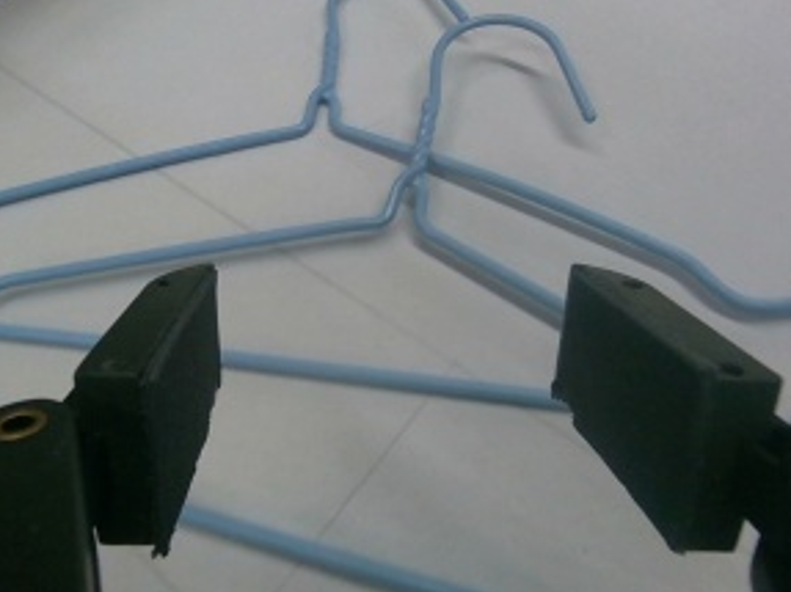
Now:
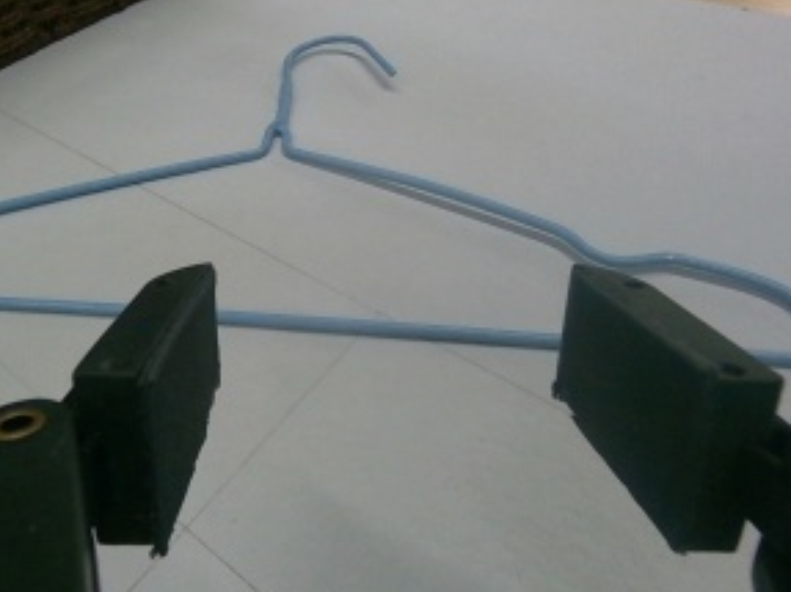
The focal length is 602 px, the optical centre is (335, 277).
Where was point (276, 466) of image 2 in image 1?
[336, 570]
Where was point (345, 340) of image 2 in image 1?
[414, 399]
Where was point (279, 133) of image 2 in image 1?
[325, 102]
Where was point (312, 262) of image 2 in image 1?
[370, 287]
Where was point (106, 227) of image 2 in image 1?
[121, 228]
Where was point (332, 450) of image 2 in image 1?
[401, 551]
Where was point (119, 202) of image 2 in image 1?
[136, 193]
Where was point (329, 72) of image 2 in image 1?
[381, 12]
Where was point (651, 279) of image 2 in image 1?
out of view
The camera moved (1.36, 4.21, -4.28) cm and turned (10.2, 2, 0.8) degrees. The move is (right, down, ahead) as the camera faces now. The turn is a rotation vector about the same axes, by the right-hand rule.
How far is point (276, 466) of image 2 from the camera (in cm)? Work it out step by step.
Match in image 1: (336, 570)
Lens distortion: small
Without the rotation = (336, 570) rotated by (-10.2, -2, -0.8) degrees = (319, 717)
Parallax in y = 717 - 466 = 251 px
Pixels from centre = 717 - 277 = 440 px
Depth = (focal length * move down - pixels from centre * move ahead) / parallax = (602 * 4.21 - 440 * (-4.28)) / 251 = (2534.42 - (-1883.2)) / 251 = 4417.62 / 251 = 17.6 cm
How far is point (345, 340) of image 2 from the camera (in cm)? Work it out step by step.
Match in image 1: (414, 399)
Lens distortion: small
Without the rotation = (414, 399) rotated by (-10.2, -2, -0.8) degrees = (399, 514)
Parallax in y = 514 - 340 = 174 px
Pixels from centre = 514 - 277 = 237 px
Depth = (focal length * move down - pixels from centre * move ahead) / parallax = (602 * 4.21 - 237 * (-4.28)) / 174 = (2534.42 - (-1014.36)) / 174 = 3548.78 / 174 = 20.4 cm
